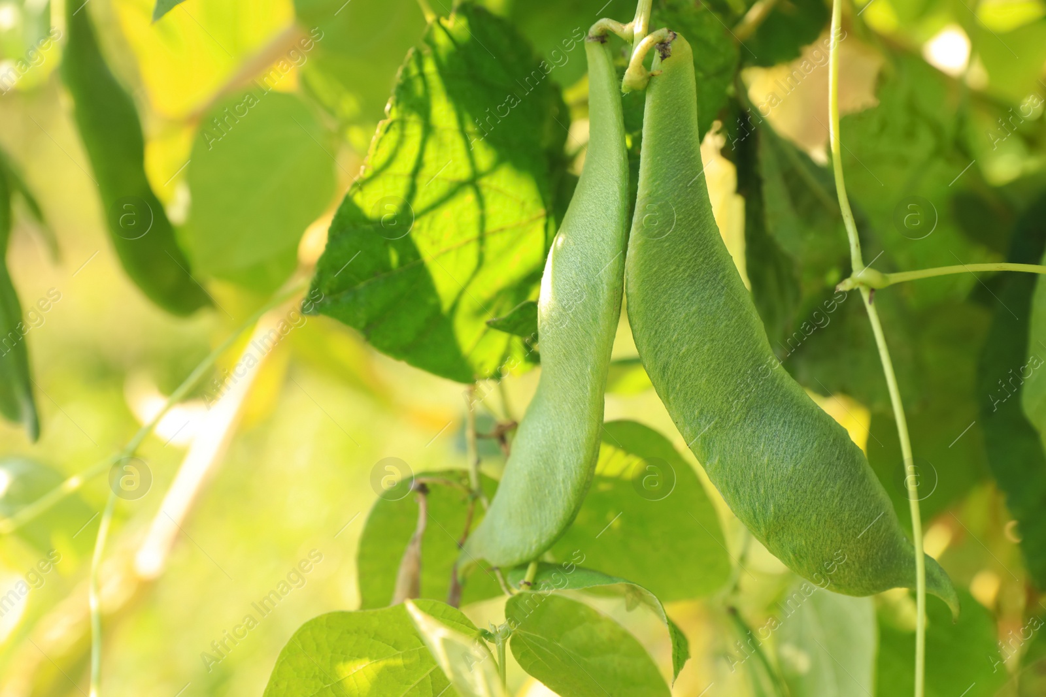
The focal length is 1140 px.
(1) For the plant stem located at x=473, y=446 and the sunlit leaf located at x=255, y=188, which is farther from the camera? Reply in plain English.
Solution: Out of the plant stem located at x=473, y=446 and the sunlit leaf located at x=255, y=188, the one further from the camera is the sunlit leaf.
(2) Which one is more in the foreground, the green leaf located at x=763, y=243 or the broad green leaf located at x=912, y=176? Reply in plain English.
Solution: The nearer to the camera, of the green leaf located at x=763, y=243 and the broad green leaf located at x=912, y=176, is the green leaf.
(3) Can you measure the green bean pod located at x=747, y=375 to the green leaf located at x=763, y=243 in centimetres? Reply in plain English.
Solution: The actual distance between the green bean pod located at x=747, y=375 and the green leaf located at x=763, y=243 is close to 8.6 centimeters.
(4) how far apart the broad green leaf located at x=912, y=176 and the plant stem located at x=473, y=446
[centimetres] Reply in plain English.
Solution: The plant stem located at x=473, y=446 lies at a distance from the broad green leaf located at x=912, y=176 of about 15.5 centimeters.
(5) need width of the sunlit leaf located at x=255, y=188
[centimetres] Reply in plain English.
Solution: The width across the sunlit leaf located at x=255, y=188 works out to 5.5 centimeters.
